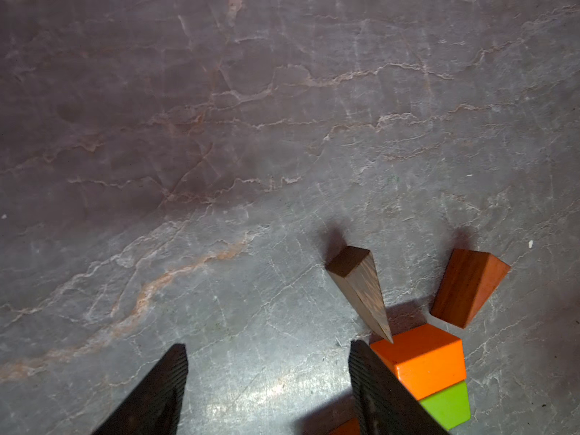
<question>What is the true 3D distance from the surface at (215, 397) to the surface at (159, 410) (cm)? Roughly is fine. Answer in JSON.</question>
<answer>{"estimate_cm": 12}</answer>
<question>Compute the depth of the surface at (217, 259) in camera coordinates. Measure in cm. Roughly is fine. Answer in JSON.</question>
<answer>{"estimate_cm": 17}</answer>
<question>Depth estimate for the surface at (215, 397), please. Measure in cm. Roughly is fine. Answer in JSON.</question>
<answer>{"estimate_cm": 17}</answer>
